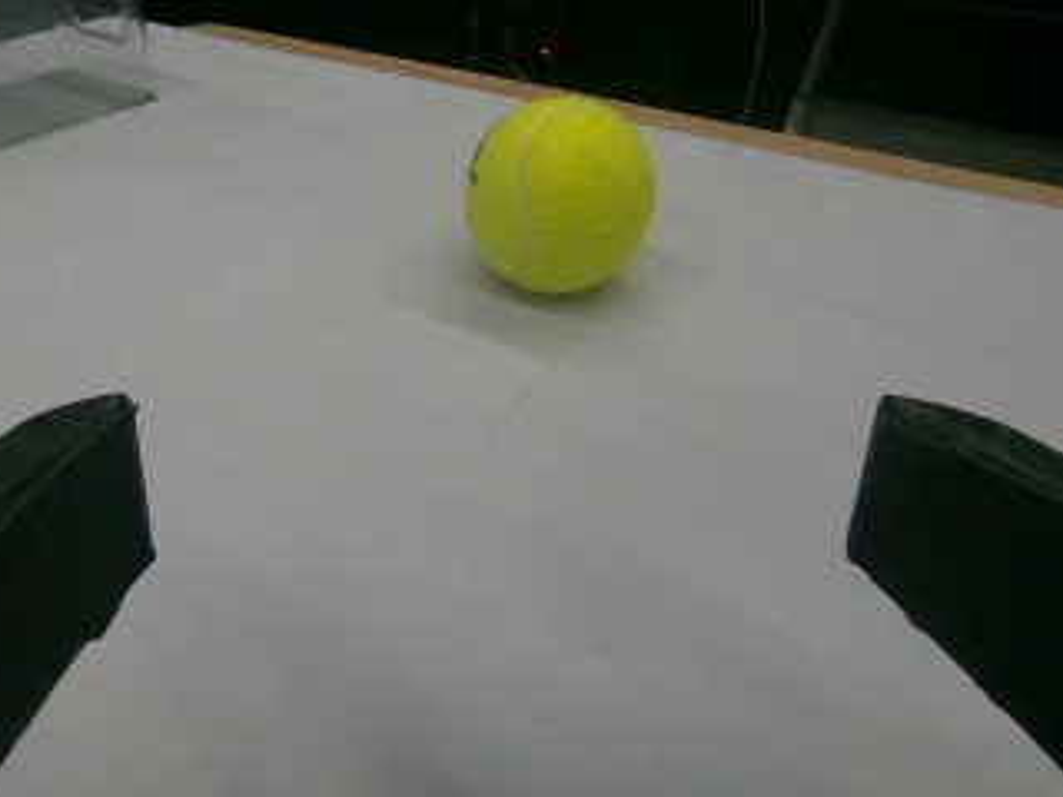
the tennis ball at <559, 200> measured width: 2.4 inches
